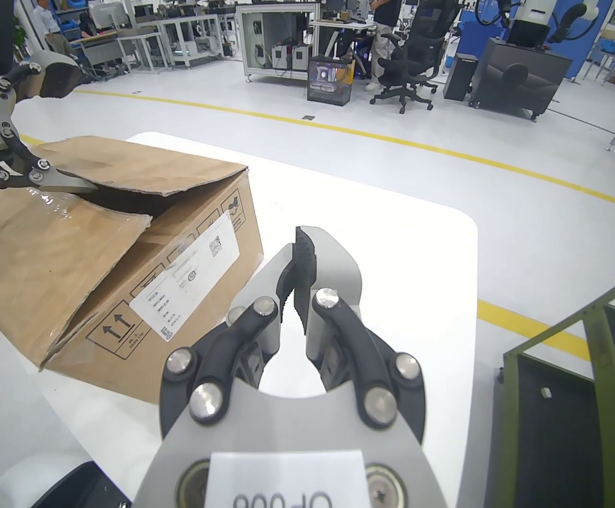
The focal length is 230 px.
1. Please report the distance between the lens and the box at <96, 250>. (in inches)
~7 in.
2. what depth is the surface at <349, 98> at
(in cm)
~270 cm.
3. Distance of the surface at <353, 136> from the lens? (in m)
~2.12 m.
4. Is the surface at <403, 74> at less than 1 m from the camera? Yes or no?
No.
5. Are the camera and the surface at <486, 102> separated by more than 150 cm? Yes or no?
Yes.
